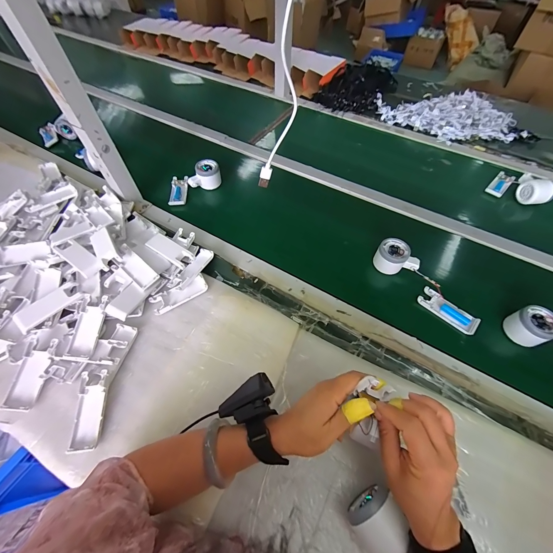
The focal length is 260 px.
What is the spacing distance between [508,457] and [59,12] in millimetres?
2547

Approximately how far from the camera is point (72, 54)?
1.843 meters

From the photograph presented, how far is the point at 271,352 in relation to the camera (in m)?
0.436

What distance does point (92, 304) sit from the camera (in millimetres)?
456

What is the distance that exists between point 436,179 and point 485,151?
0.213 meters

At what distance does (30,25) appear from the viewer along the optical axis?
0.366 m

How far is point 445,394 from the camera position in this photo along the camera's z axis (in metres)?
0.414

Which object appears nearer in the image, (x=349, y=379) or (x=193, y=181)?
(x=349, y=379)

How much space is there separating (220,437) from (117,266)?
36.0 cm

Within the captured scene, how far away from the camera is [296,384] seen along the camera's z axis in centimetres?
41.9

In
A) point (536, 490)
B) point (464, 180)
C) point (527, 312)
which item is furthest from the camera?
point (464, 180)

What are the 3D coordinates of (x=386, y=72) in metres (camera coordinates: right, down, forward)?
(0.426, -0.787, 1.011)

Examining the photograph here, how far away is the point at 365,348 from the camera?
455mm

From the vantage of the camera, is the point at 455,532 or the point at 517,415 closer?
the point at 455,532

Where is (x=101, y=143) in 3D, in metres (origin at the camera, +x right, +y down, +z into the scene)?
(-0.341, -0.259, 0.510)

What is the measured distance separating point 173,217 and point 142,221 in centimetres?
6.7

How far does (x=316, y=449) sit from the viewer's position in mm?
287

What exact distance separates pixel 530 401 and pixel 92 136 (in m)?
0.877

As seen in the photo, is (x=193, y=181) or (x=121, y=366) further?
(x=193, y=181)

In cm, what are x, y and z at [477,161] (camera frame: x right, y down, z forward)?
(57.4, -33.0, 74.9)

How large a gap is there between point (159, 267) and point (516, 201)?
87.3 cm

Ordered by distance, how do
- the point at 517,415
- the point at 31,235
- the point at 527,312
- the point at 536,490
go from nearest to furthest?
1. the point at 536,490
2. the point at 517,415
3. the point at 527,312
4. the point at 31,235

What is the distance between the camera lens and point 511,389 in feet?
1.374
